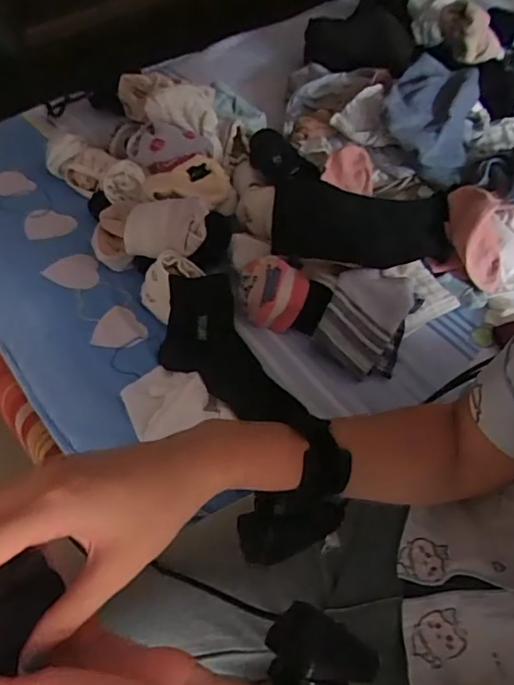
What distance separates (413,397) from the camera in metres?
0.604

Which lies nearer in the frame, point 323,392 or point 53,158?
point 323,392

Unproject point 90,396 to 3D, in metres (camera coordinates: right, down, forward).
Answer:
(-0.173, 0.056, 0.569)

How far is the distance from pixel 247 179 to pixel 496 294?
0.347 m

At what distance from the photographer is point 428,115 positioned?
726mm

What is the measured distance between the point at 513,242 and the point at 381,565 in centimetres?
45.1

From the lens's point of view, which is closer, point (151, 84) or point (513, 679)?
point (513, 679)

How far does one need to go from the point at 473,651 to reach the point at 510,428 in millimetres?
160

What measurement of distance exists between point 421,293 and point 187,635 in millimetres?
444

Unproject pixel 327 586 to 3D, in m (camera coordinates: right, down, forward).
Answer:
(0.054, 0.187, 0.419)

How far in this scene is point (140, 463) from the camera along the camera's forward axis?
0.282 m

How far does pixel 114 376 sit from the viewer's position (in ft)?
1.886

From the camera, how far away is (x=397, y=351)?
2.030ft

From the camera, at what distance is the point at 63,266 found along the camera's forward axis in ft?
2.097

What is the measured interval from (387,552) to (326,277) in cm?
32.7

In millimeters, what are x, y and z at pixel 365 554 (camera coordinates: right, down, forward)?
(85, 165, 426)

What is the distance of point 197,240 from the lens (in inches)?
23.35

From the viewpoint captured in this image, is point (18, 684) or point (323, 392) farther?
point (323, 392)

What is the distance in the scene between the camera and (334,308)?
1.993 feet

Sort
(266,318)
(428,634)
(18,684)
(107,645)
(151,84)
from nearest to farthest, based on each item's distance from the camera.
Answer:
(18,684) → (107,645) → (428,634) → (266,318) → (151,84)

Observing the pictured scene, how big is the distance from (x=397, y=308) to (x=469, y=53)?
1.617ft

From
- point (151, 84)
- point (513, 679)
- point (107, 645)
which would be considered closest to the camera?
point (107, 645)

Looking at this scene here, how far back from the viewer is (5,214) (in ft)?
2.246
